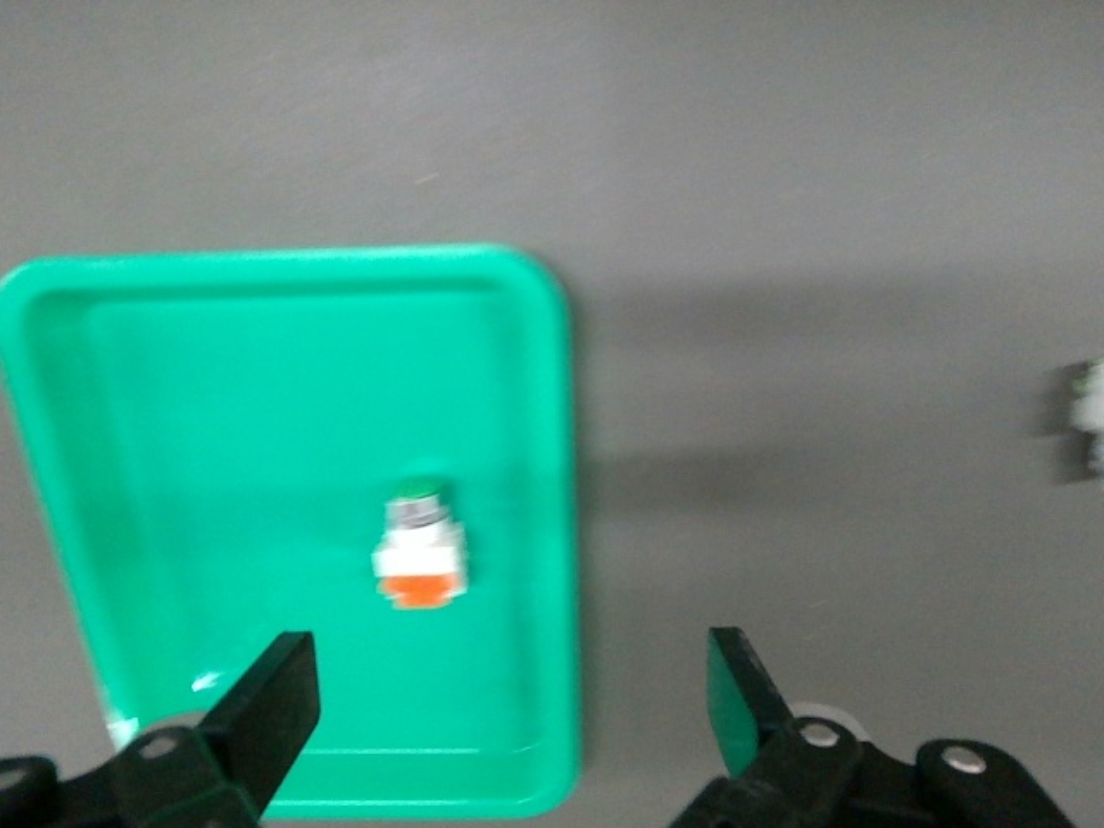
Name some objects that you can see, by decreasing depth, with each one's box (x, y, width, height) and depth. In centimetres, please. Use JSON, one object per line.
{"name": "green plastic tray", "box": [0, 247, 580, 571], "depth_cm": 35.3}
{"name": "small white plastic part", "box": [373, 488, 94, 121], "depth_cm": 33.7}

